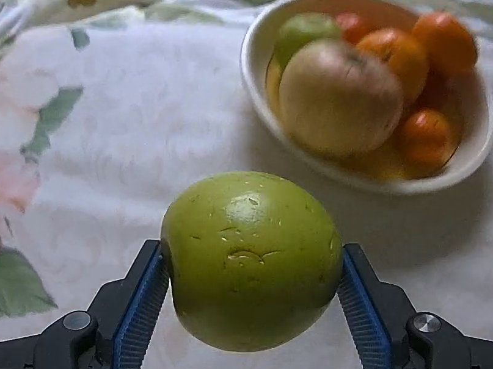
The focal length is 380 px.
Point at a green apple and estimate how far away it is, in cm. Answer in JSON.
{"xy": [249, 260], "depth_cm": 8.6}
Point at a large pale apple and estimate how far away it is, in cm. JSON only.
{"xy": [338, 98], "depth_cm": 18.7}
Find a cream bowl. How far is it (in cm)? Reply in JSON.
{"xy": [479, 152], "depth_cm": 22.4}
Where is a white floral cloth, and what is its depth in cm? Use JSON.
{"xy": [133, 121], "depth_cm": 26.1}
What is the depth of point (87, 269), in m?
0.20
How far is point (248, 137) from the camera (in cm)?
25.9
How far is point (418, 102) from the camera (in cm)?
26.2
